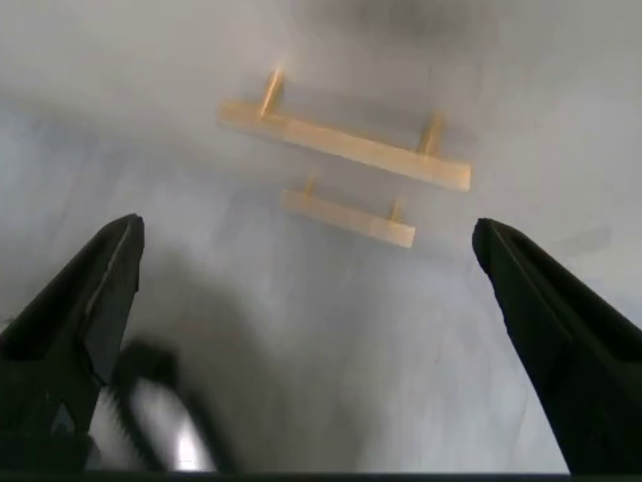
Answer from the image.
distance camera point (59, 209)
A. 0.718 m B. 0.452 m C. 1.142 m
A. 0.718 m
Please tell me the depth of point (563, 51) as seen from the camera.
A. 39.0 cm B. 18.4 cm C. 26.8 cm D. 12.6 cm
B. 18.4 cm
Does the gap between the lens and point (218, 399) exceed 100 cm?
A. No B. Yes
A. No
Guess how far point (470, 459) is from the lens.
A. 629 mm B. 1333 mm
A. 629 mm
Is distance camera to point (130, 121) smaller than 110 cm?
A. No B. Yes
B. Yes
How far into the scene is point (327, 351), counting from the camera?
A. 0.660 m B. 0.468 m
A. 0.660 m
